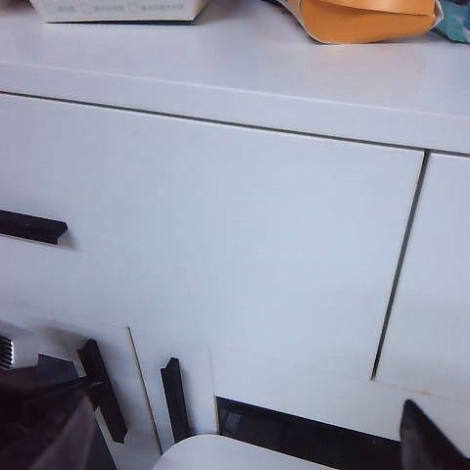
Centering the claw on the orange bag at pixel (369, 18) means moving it 2 inches right and 2 inches up.
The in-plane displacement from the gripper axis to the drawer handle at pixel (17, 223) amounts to 7 inches left and 3 inches down.
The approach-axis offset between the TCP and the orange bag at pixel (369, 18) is 10 inches.
